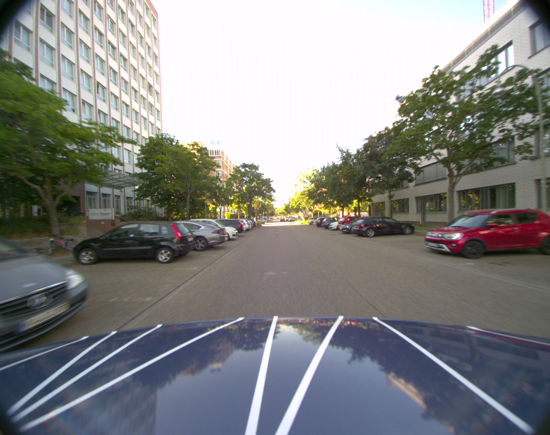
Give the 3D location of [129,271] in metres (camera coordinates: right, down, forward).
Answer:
(-4.71, 1.67, 6.20)

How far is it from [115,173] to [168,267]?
20.8 m

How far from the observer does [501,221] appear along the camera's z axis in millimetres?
6718

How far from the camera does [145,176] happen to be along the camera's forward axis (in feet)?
72.7

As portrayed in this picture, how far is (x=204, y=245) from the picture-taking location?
9114mm

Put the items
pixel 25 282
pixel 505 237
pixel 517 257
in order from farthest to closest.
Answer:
pixel 517 257, pixel 505 237, pixel 25 282

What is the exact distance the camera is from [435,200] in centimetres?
2311

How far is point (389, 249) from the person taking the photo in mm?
9170

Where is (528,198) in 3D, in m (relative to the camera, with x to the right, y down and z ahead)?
(17.69, -1.46, 13.56)

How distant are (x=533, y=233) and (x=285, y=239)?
11.2 meters

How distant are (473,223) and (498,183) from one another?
1268 cm

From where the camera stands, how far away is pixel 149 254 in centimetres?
652

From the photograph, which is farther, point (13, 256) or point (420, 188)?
point (420, 188)

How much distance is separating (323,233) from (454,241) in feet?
40.2

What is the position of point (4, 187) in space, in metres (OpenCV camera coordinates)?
(-14.93, -1.76, 10.61)

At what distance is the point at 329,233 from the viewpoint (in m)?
18.0

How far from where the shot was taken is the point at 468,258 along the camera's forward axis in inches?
251

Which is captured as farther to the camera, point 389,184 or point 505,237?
point 389,184

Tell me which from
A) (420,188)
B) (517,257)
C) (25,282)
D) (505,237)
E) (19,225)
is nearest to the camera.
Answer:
(25,282)

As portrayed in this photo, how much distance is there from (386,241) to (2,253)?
14.0m

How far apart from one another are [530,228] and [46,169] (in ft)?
64.3

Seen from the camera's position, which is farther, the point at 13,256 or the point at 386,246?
the point at 386,246

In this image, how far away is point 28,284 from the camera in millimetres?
2561
